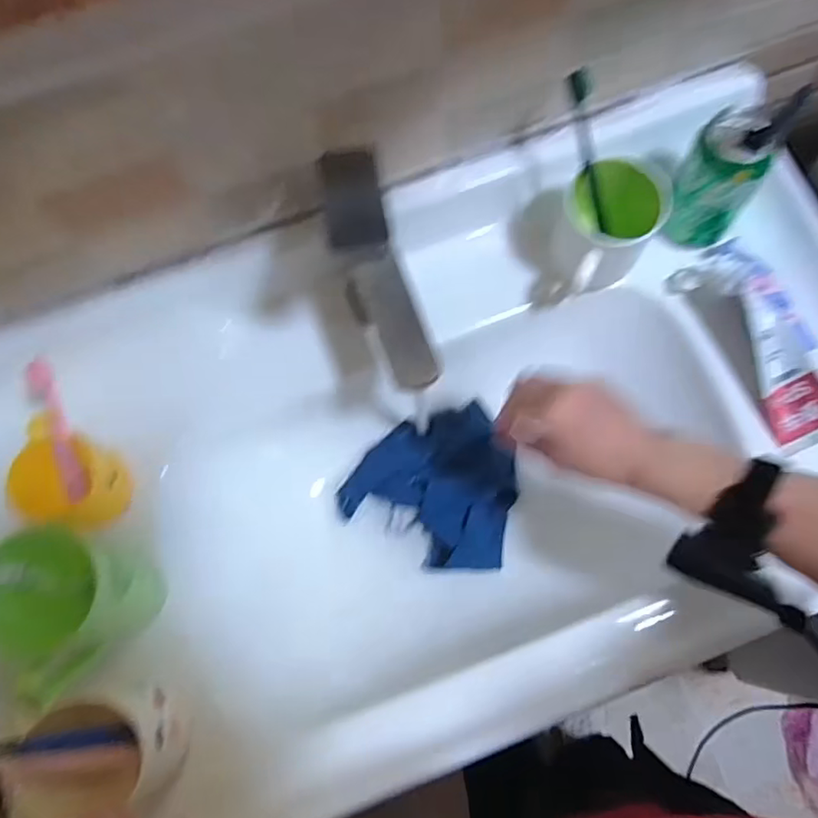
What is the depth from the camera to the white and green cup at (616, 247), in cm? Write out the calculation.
Opposite edges: (654, 165), (563, 294)
Physical size across the line of sight ≈ 13.6 cm
Apparent size = √((654 - 563)² + (294 - 165)²) = 158 px
Focal length ≈ 600 px
Depth = focal length × physical size / apparent size = 600 × 13.6 / 158 = 51.6 cm
